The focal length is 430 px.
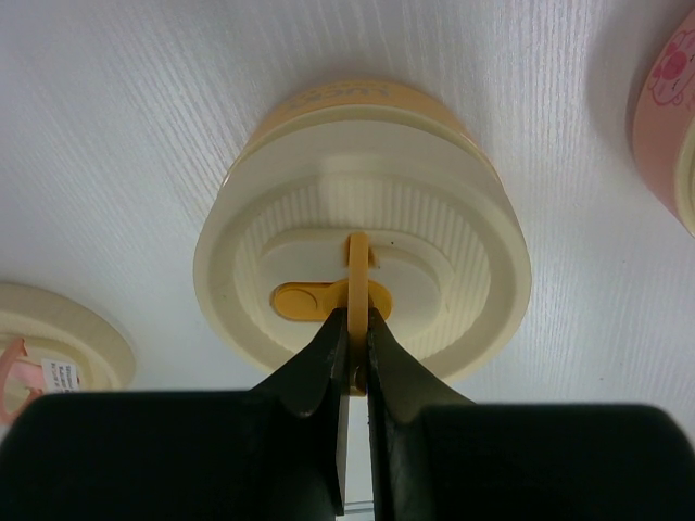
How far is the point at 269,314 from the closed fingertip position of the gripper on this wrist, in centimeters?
3.2

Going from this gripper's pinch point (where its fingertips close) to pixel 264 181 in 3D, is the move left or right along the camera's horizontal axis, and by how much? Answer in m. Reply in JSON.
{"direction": "left", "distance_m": 0.026}

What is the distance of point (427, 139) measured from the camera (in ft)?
0.408

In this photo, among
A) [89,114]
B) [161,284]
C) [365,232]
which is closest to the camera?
[365,232]

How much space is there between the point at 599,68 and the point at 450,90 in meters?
0.057

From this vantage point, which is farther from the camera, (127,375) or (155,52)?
(127,375)

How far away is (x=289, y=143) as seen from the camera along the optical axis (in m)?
0.125

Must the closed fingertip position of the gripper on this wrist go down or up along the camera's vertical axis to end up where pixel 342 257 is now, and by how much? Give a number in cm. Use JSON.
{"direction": "up", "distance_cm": 2.0}

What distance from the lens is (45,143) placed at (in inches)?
7.29

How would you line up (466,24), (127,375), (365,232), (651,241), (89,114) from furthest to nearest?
(127,375)
(651,241)
(89,114)
(466,24)
(365,232)

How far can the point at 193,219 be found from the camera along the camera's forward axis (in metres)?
0.209

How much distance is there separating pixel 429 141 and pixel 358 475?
1.128 ft

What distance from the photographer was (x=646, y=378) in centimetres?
28.2

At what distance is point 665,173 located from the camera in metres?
0.156

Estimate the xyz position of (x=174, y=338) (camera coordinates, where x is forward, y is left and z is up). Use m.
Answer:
(0.265, 0.112, -0.048)

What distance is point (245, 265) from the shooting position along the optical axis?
144 millimetres

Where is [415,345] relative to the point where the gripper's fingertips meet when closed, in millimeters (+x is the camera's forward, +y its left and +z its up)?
(15, -23, -14)

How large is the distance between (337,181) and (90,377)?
0.792ft

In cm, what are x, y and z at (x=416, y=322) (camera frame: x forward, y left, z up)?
(15.3, -2.3, -2.2)

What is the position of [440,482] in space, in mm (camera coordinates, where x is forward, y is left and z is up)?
(30, -6, -16)

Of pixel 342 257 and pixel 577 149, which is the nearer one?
pixel 342 257

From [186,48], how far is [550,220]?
0.580 feet

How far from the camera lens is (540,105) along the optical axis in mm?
171

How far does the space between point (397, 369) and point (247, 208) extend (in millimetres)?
68

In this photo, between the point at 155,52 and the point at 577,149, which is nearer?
the point at 155,52

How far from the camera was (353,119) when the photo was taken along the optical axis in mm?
129

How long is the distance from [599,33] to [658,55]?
0.026m
